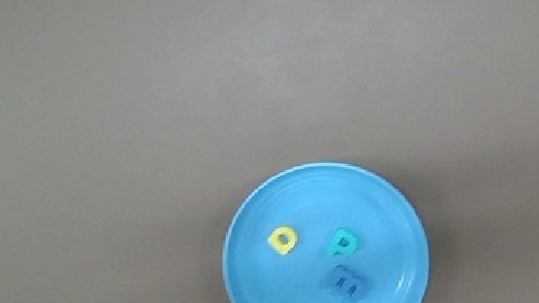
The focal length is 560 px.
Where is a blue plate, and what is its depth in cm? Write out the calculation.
Pixel: (326, 300)
Edge pixels: (224, 262), (428, 262)
Size in the image = 428 - 224 = 204 px
True size ~ 19.8 cm
Depth = focal length * true size / size in the image = 560 * 19.8 / 204 = 54.4 cm
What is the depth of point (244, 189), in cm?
55.6
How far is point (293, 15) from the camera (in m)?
0.539
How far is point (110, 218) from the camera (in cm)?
55.9
